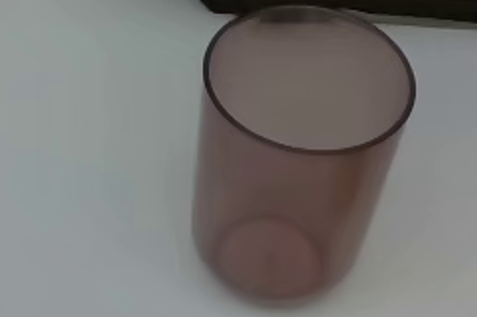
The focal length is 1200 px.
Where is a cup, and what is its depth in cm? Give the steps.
Pixel: (306, 87)
Edge pixels: (293, 299), (314, 9)
Span in the image = √((314 − 293)² + (299 − 9)²) = 291 px
Actual span ≈ 10.7 cm
Distance from the camera = focal length × actual span / span in the image = 1200 × 10.7 / 291 = 44.1 cm
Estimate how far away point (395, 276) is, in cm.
47.1
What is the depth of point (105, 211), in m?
0.485
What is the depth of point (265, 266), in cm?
43.4
